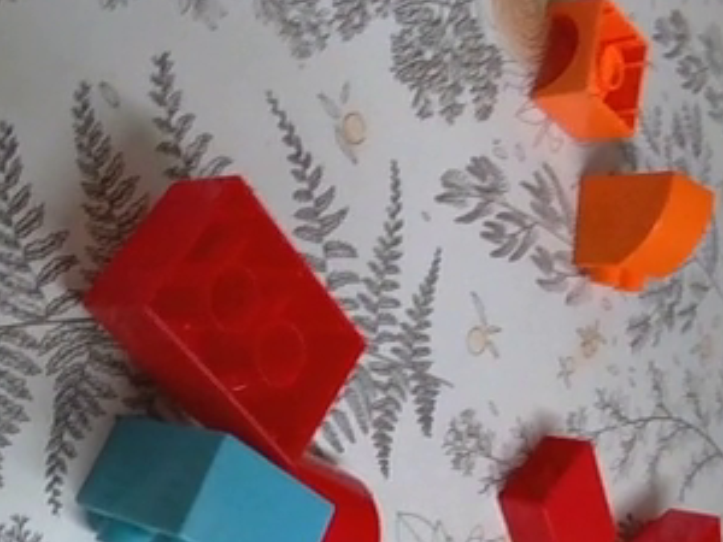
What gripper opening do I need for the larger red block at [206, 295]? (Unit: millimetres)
35 mm
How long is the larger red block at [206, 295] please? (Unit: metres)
0.050 m
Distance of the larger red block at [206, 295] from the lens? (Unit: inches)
6.5 in
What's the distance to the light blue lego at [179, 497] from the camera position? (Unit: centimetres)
15.6 cm
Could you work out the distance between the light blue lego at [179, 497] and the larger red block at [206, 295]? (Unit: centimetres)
3.5 cm
